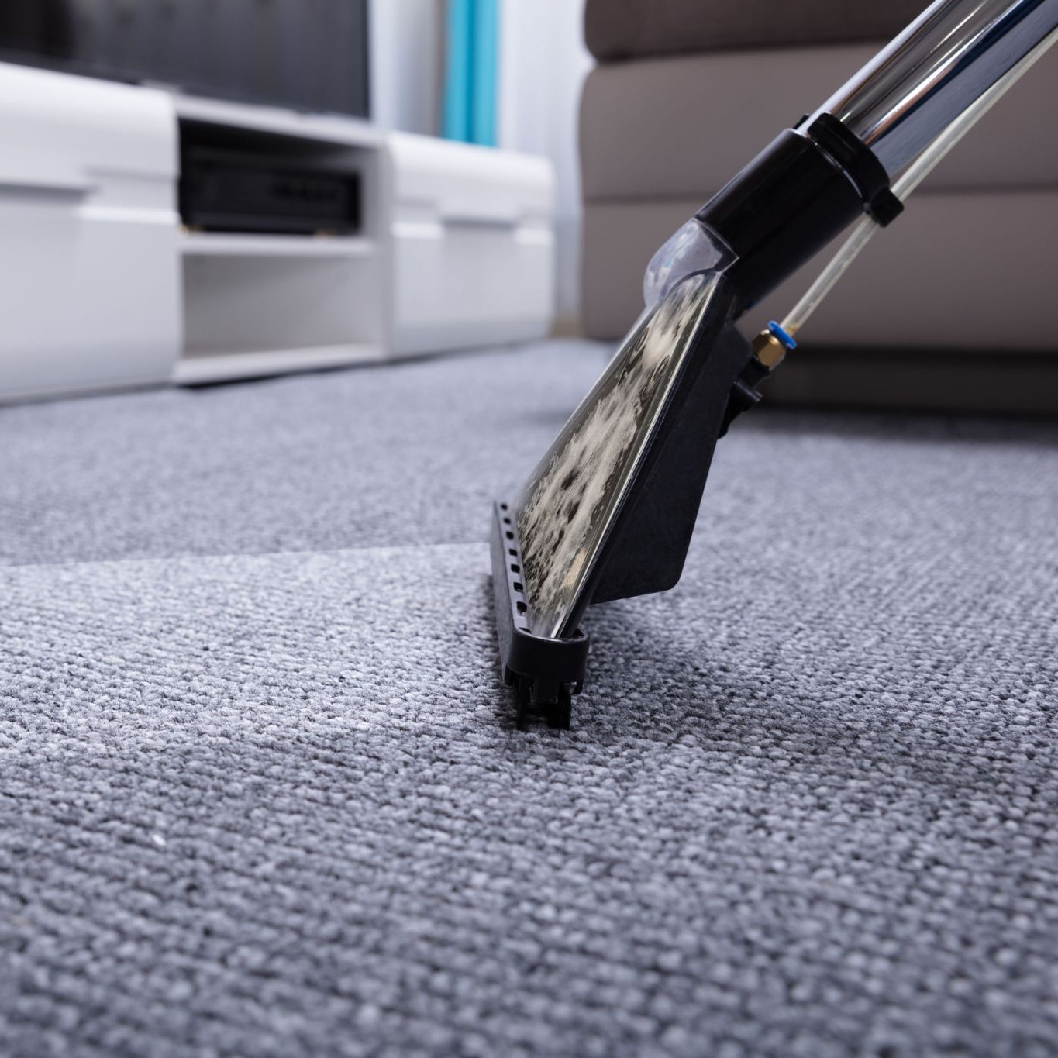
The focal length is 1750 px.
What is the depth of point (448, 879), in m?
0.602
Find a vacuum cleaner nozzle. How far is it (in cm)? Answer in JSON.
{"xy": [618, 487], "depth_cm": 67.2}
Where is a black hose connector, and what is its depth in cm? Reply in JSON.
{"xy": [797, 203], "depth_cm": 67.4}
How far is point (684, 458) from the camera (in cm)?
68.9
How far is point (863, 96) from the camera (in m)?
0.676
